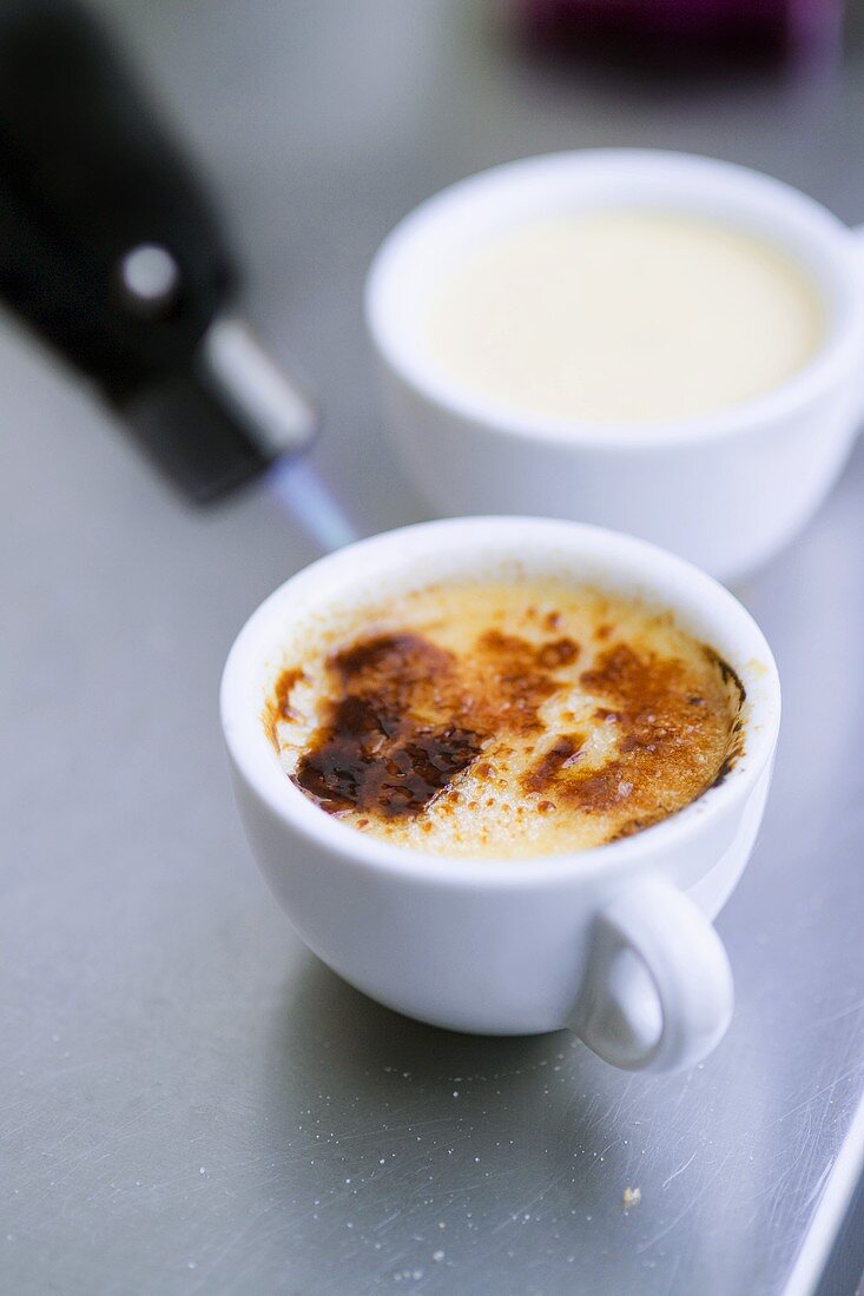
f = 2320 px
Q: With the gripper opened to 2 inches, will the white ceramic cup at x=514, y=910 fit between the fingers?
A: nope
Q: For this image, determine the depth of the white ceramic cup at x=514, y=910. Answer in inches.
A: 14.0 inches
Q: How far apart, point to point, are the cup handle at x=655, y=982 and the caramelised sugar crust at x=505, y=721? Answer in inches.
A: 2.6 inches
